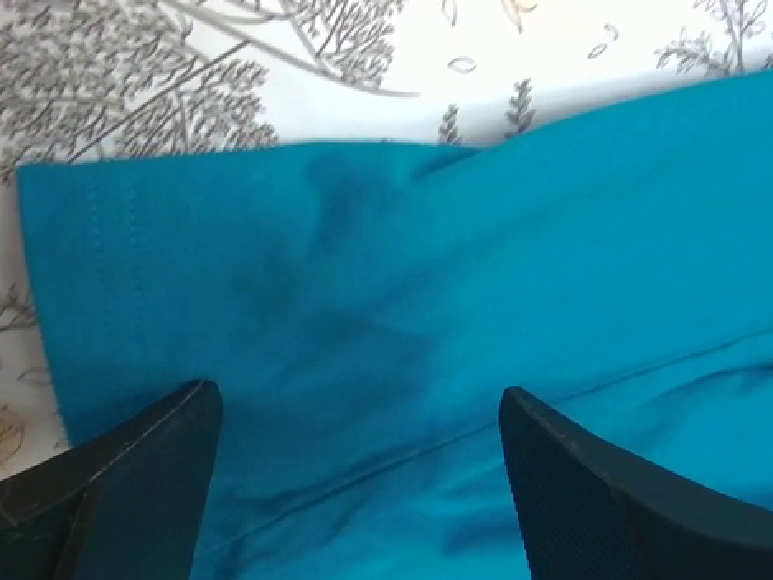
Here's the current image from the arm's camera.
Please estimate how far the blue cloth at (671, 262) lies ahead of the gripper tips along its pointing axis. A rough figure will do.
Roughly 0.05m.
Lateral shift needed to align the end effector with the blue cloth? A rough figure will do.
0.09m to the right, more or less.
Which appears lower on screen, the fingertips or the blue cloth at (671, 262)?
The fingertips are lower in the image.
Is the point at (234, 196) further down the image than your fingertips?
No.
